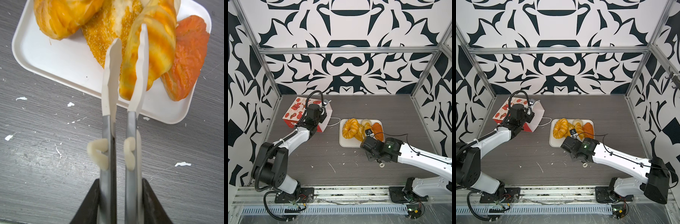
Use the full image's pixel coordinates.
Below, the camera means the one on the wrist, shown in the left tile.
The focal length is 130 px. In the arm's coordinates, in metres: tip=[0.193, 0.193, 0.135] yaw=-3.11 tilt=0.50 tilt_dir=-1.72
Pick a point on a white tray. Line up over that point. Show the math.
White tray: at (51, 58)
Going straight down, the gripper lands at: (120, 184)
Offset right in the image ≈ -0.102 m
Offset up in the image ≈ 0.137 m
Image right, in the arm's axes = (cos(yaw), sin(yaw)) = (cos(-3.11), sin(-3.11)) = (-1.000, -0.032)
Image up, in the arm's axes = (-sin(yaw), cos(yaw)) = (0.032, -1.000)
Move = offset right × image right + offset up × image up = -0.102 × (-1.000, -0.032) + 0.137 × (0.032, -1.000) = (0.106, -0.134) m
Goal = tip + move = (0.193, 0.193) + (0.106, -0.134) = (0.299, 0.059) m
Length of the move = √(0.106² + (-0.134)²) = 0.171 m
Lined up before moving (within 0.02 m)? 0.171 ≥ 0.02, so no
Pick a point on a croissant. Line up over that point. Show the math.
Croissant: at (155, 54)
Going straight down, the gripper lands at: (120, 184)
Offset right in the image ≈ 0.049 m
Offset up in the image ≈ 0.120 m
Image right, in the arm's axes = (cos(yaw), sin(yaw)) = (cos(-3.11), sin(-3.11)) = (-1.000, -0.032)
Image up, in the arm's axes = (-sin(yaw), cos(yaw)) = (0.032, -1.000)
Move = offset right × image right + offset up × image up = 0.049 × (-1.000, -0.032) + 0.120 × (0.032, -1.000) = (-0.045, -0.122) m
Goal = tip + move = (0.193, 0.193) + (-0.045, -0.122) = (0.148, 0.071) m
Length of the move = √((-0.045)² + (-0.122)²) = 0.130 m
Lined up before moving (within 0.02 m)? 0.130 ≥ 0.02, so no
